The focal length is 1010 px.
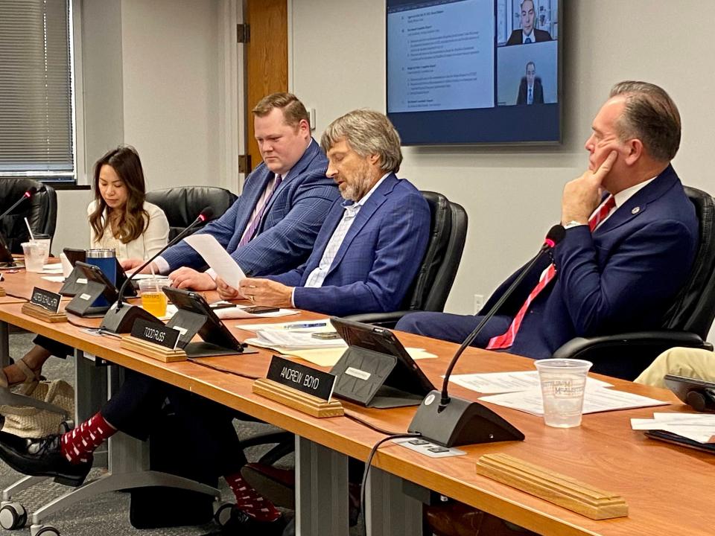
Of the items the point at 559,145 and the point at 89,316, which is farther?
the point at 559,145

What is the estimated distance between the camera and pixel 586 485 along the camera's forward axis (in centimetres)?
110

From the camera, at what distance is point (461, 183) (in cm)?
492

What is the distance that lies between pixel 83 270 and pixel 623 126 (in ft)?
4.74

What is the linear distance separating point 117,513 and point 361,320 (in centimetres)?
91

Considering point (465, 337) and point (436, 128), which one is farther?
point (436, 128)

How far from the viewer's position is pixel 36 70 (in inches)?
260

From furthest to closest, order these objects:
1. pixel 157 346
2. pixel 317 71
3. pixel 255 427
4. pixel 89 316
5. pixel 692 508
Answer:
pixel 317 71, pixel 255 427, pixel 89 316, pixel 157 346, pixel 692 508

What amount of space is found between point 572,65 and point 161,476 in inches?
102

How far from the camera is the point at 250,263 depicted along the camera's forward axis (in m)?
3.38

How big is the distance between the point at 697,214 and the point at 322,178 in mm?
1468

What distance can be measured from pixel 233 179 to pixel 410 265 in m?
3.95

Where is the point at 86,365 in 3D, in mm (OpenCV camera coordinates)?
(-740, 267, 2752)

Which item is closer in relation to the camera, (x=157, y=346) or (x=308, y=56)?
(x=157, y=346)

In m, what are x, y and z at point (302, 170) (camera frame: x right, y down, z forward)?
(-0.19, -0.35, 3.59)

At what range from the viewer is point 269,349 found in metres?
2.09

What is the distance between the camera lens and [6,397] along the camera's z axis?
9.84 ft

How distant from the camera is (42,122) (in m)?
6.69

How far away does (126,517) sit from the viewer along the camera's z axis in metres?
2.84

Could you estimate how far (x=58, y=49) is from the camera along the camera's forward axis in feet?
21.9

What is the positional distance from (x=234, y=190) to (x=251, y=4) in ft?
3.92

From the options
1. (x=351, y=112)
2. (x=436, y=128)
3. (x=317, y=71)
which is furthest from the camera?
(x=317, y=71)

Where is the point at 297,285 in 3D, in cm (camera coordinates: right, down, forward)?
(-20, 6, 329)
